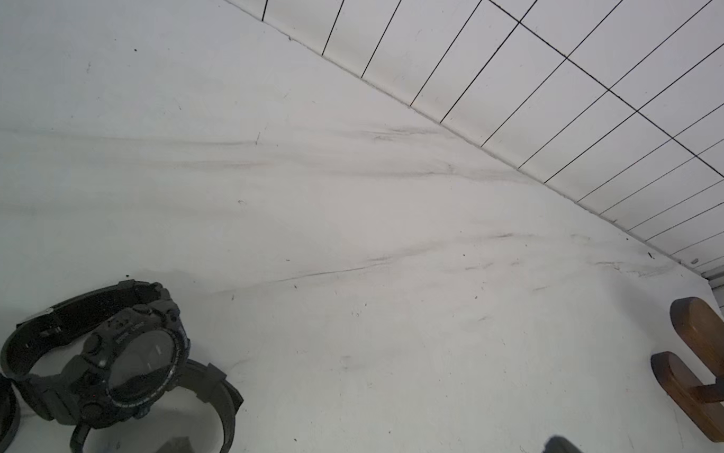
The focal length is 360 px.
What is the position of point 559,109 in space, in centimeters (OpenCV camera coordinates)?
(26.3, -14.5, 49.0)

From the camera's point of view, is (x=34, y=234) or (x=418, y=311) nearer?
(x=34, y=234)

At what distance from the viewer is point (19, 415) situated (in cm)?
16.8

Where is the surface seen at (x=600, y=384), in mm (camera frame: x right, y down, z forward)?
(269, 168, 394)

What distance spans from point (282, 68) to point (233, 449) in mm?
336

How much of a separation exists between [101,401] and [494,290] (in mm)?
347

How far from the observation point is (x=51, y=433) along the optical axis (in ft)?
0.568

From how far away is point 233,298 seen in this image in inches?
9.75

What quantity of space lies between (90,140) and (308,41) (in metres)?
0.281

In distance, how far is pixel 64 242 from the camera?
216 millimetres

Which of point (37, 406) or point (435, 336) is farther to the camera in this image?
point (435, 336)

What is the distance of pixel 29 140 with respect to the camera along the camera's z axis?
9.23 inches

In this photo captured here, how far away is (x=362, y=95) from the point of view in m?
0.434

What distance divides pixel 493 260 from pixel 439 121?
212 mm

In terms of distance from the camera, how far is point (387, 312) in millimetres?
304

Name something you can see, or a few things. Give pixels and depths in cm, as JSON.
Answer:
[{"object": "chunky round-faced watch", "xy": [120, 361], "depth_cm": 15.5}, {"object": "brown wooden stand", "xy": [714, 338], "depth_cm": 40.1}]

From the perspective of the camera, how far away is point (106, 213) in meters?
0.235

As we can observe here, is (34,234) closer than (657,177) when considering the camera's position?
Yes
